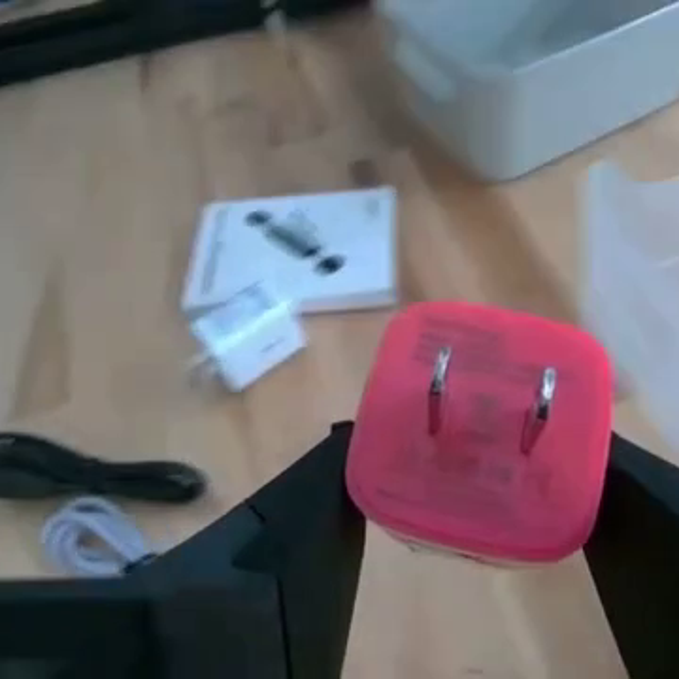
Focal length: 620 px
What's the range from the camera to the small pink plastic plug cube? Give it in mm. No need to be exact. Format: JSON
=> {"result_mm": 80}
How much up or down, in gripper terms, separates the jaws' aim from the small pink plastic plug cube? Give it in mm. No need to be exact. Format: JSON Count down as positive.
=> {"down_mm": -16}
